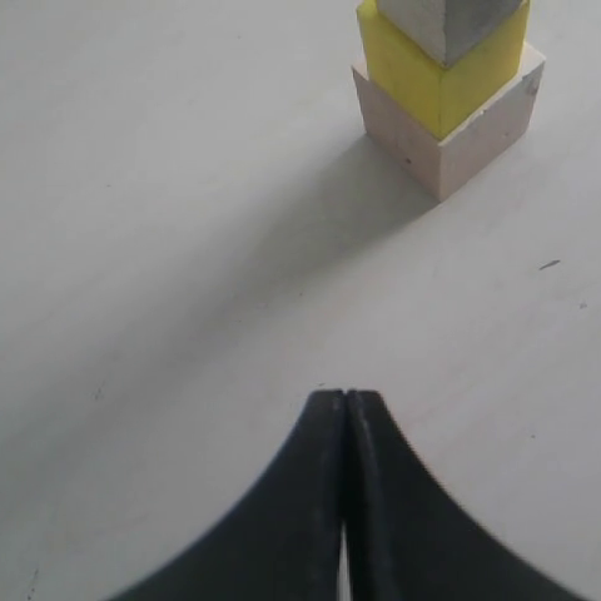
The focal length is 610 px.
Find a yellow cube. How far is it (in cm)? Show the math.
Pixel: (440, 97)
Edges: (368, 70), (516, 70)
Apparent size = 516 − 368 = 148 px
Actual size ≈ 8.1 cm
Distance from the camera = focal length × actual size / apparent size = 610 × 8.1 / 148 = 33.4 cm
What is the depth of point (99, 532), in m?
0.384
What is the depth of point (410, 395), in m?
0.382
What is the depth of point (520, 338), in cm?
38.2
